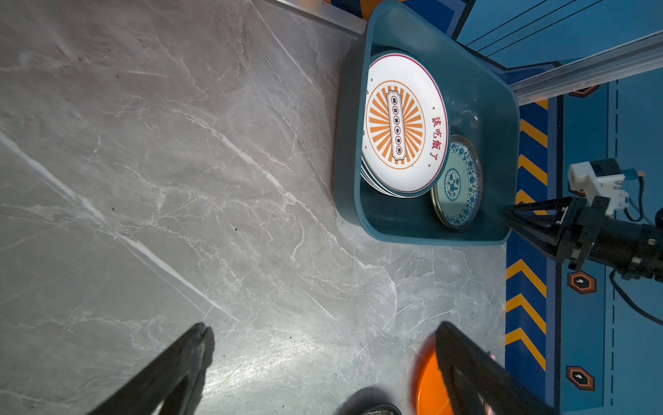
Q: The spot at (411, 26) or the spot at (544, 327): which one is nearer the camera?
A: spot at (411, 26)
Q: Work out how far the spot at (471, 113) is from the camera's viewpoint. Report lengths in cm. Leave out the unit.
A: 43.6
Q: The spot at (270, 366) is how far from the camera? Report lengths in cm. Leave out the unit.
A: 26.5
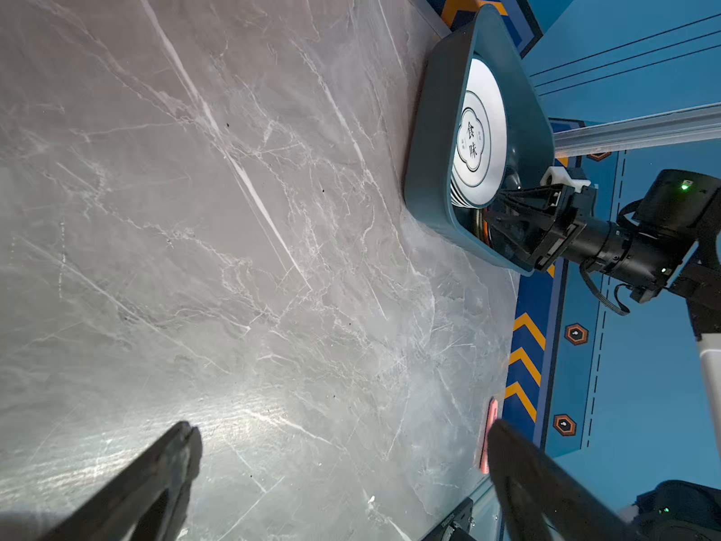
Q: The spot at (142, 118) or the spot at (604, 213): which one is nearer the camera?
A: spot at (142, 118)
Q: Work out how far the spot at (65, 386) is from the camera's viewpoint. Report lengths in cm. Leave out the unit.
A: 17.1
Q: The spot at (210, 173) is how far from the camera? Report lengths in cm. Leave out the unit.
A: 21.7
